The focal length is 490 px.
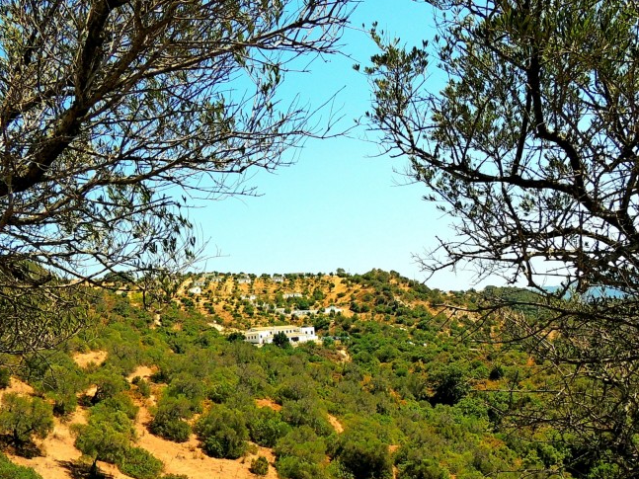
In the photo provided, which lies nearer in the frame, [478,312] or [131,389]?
[478,312]

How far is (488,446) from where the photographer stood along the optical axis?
2602 cm

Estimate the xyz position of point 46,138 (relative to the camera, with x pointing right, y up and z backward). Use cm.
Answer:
(-183, 66, -351)

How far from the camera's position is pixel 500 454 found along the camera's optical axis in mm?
24138

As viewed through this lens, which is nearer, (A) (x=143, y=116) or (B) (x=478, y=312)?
(B) (x=478, y=312)

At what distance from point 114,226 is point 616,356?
3963mm

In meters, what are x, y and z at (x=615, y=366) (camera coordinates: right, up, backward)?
(2.17, -0.94, -3.43)

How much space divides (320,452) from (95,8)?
20.6 metres

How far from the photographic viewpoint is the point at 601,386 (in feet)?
11.9

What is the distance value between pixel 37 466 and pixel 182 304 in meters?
26.5

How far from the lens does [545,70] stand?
144 inches

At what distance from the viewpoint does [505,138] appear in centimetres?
387

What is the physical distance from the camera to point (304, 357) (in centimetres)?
3646

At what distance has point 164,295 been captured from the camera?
415 cm

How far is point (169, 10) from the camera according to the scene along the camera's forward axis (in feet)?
11.1

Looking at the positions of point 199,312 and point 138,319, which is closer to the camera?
point 138,319

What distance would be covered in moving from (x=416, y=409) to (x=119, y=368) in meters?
17.5

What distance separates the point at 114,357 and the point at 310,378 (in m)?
11.8

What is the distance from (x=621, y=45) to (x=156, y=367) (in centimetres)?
2531

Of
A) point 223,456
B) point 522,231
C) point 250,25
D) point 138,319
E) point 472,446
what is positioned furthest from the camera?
point 138,319

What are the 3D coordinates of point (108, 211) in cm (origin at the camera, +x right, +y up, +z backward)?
(-174, 21, -421)

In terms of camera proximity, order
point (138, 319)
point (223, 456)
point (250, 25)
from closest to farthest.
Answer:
point (250, 25) < point (223, 456) < point (138, 319)

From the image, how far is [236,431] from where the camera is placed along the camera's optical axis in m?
20.0
